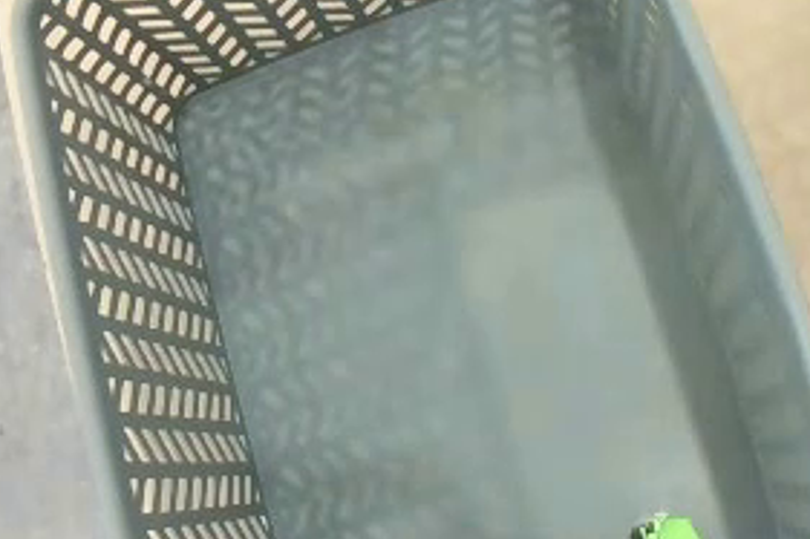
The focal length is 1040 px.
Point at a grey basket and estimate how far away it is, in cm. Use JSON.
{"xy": [430, 301], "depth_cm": 43.2}
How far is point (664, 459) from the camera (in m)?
0.398
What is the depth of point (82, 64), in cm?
40.3
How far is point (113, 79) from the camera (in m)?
0.422
